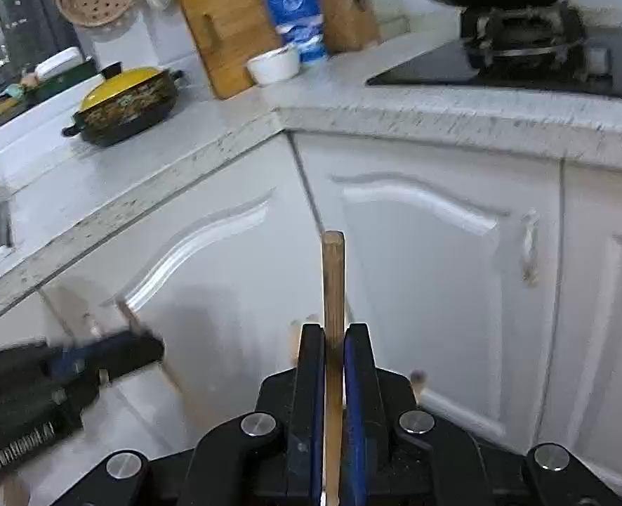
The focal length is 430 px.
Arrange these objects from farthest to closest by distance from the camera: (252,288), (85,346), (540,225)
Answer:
(252,288) > (540,225) > (85,346)

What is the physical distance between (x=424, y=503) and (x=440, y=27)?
109.8 cm

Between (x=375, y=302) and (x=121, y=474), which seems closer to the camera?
(x=121, y=474)

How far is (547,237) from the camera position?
1.466 ft

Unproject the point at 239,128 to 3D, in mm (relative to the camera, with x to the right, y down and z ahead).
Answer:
(-106, -183, 615)

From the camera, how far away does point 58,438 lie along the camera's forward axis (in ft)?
0.47

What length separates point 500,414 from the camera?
729 mm

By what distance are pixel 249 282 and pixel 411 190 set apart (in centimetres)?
32.0

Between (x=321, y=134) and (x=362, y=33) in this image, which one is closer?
(x=321, y=134)

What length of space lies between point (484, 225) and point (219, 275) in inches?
16.19

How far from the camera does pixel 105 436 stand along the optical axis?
2.008ft

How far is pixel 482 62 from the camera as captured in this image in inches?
21.06

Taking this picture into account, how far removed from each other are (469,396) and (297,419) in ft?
2.61

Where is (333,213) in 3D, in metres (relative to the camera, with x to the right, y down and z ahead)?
(0.039, -0.069, 0.754)

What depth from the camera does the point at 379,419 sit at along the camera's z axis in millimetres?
82

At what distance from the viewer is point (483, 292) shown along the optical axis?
582 millimetres

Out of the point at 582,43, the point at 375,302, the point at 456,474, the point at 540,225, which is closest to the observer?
the point at 456,474

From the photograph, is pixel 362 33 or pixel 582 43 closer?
pixel 582 43

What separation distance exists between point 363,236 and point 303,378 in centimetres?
63.8

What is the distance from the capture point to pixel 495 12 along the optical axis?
0.52 m

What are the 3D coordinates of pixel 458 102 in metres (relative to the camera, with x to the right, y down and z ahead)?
(0.165, -0.167, 0.442)

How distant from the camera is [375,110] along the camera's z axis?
19.91 inches

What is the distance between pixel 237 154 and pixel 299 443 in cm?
61.2
